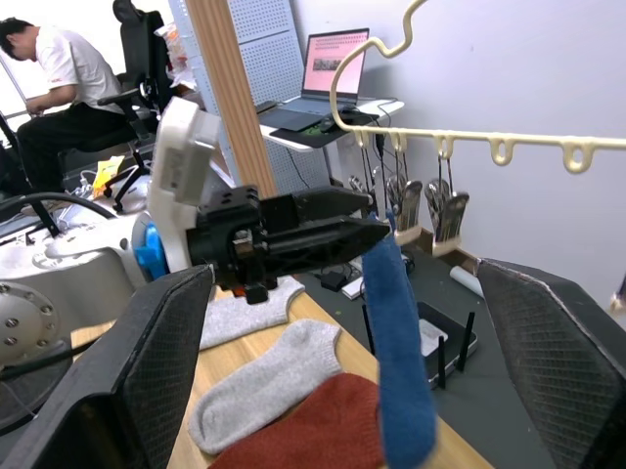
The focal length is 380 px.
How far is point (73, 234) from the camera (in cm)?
23.3
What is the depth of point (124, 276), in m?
0.22
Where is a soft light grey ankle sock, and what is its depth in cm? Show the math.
Pixel: (248, 400)
Edge pixels: (192, 438), (339, 330)
Size in the image = √((339 - 192)² + (438 - 330)²) = 182 px
Real size ≈ 18.0 cm
Distance from the camera = focal length · real size / size in the image = 380 · 18.0 / 182 = 37.6 cm
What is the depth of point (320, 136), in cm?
107.2
